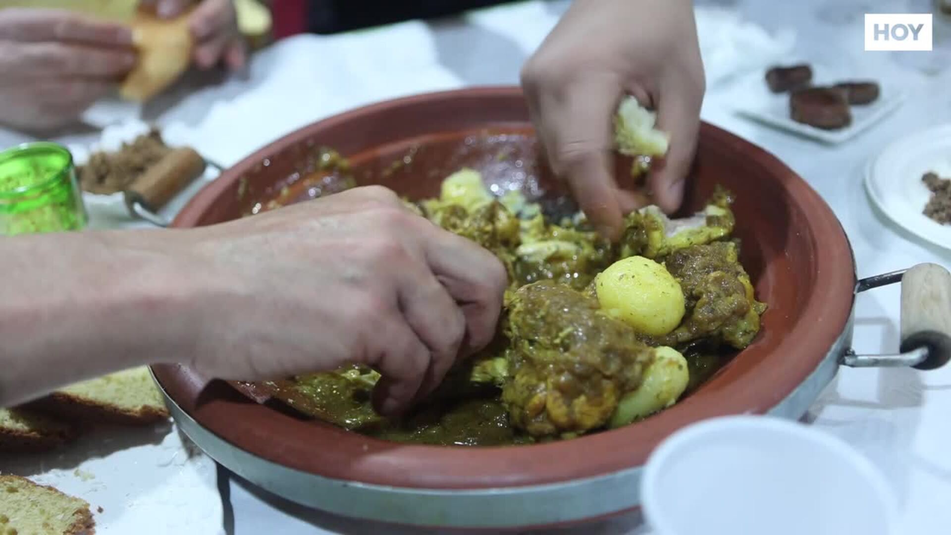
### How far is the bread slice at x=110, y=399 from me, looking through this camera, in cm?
Approx. 58.1 centimeters

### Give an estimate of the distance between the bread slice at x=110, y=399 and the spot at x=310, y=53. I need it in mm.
Approx. 470 millimeters

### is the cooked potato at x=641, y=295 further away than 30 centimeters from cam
Yes

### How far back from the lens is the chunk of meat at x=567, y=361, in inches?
Approx. 20.2 inches

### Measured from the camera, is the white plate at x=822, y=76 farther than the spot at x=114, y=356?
Yes

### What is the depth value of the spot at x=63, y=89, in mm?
Approx. 866 millimeters

